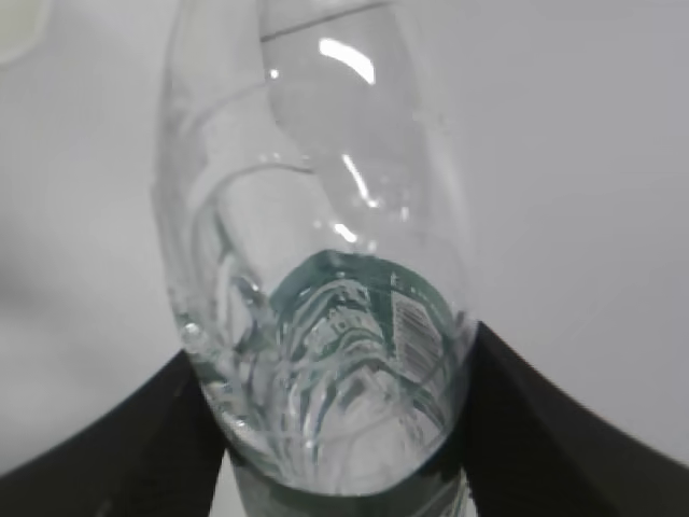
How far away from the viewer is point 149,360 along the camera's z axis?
9.99 inches

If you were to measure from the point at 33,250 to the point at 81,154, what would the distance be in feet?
0.185

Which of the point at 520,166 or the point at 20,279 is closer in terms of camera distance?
the point at 20,279

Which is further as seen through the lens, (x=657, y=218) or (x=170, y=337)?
(x=657, y=218)

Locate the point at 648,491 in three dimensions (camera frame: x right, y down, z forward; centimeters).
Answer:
(3.4, 2.9, 6.0)

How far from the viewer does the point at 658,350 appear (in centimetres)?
33.8

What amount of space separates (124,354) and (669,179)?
0.352 m

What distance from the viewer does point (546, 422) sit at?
0.255ft

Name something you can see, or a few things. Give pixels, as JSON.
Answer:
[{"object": "bottle", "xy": [324, 324]}]

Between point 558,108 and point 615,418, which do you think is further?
point 558,108

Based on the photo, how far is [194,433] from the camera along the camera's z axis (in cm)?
8.8

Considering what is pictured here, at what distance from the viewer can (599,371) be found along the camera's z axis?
0.342 meters

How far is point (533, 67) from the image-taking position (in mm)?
397

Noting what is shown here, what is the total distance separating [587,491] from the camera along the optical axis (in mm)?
61

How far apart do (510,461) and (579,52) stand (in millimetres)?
383

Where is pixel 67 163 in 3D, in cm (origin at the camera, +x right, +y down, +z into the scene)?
(-12.4, -3.4, 23.7)

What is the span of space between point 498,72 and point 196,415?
38.0 centimetres

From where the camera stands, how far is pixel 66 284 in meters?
0.220
